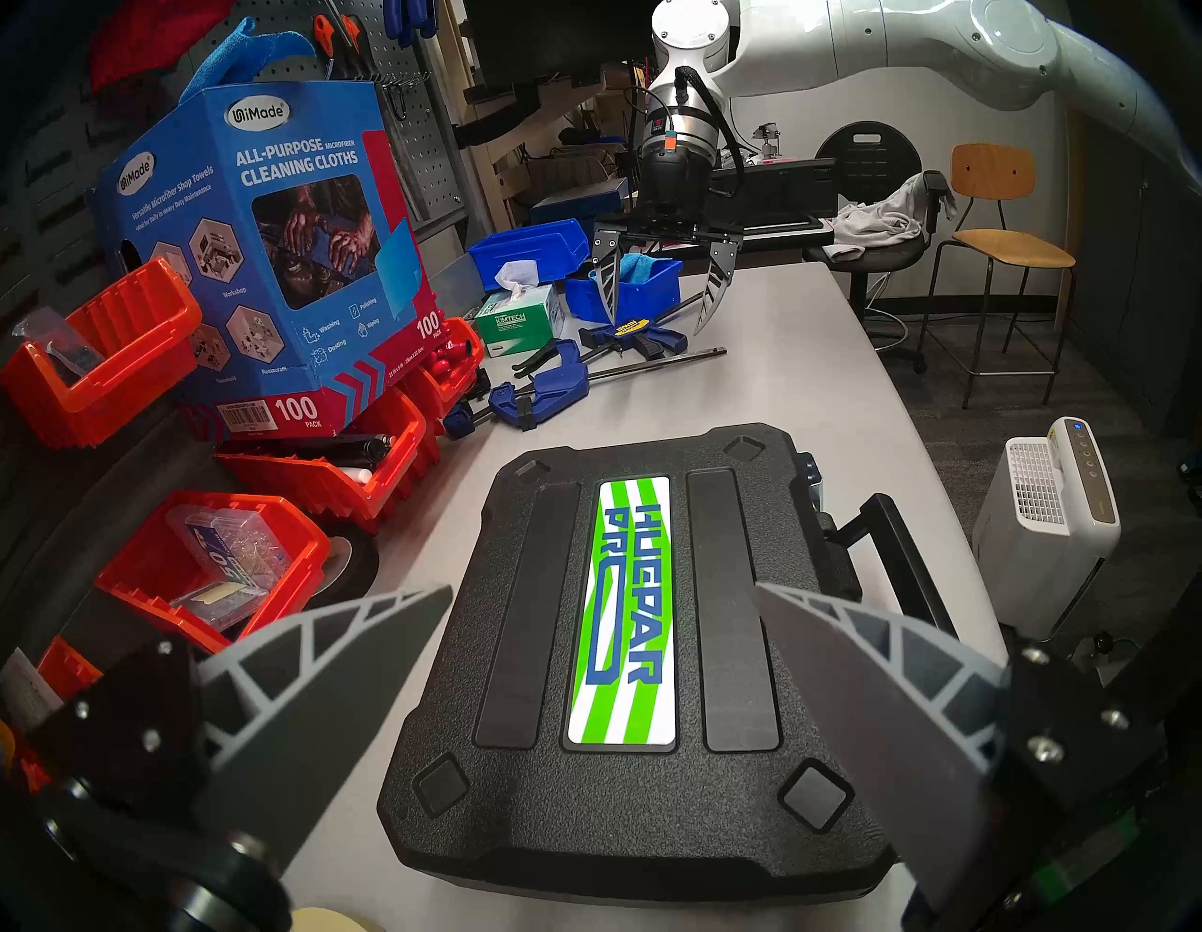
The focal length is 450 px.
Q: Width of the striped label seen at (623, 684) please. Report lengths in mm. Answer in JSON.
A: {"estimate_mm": 44}
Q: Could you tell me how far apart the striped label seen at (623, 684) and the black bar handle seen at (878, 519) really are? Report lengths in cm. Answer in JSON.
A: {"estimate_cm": 17.2}
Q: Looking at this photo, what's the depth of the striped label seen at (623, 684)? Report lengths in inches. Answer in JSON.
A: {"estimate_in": 7.4}
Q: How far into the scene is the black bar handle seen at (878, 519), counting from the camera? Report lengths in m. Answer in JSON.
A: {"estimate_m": 0.248}
